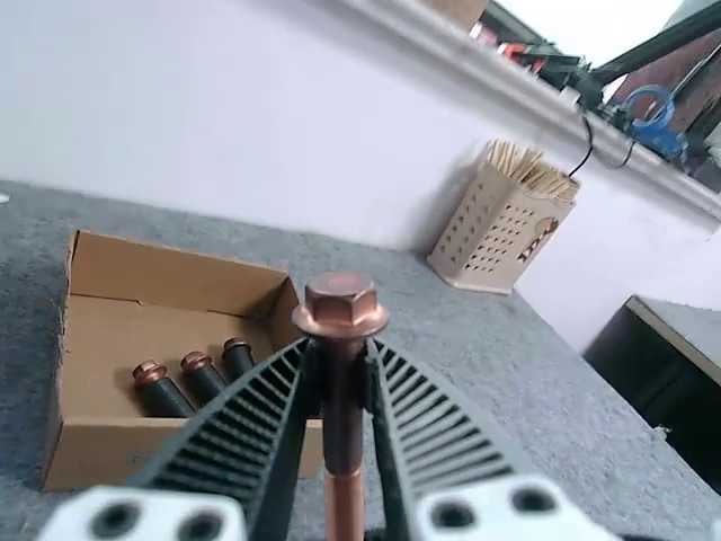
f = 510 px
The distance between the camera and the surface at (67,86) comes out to forty centimetres.
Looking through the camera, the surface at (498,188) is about sixty-three centimetres away.
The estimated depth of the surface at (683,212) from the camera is one hundred two centimetres.
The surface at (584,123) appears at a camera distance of sixty-seven centimetres.
